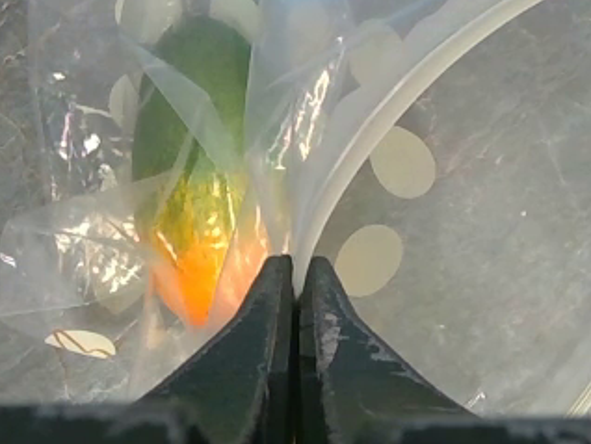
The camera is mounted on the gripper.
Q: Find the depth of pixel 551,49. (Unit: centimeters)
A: The camera is 32.0 centimeters from pixel 551,49.
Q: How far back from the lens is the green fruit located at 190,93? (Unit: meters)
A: 0.290 meters, roughly.
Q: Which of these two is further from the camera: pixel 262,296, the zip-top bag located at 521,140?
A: Farther: the zip-top bag located at 521,140
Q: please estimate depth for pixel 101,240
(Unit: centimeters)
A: Around 30.8 centimeters.
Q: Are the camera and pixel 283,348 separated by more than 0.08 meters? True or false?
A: true
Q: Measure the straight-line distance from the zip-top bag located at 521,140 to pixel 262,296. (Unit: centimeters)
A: Around 23.8 centimeters, point to point.
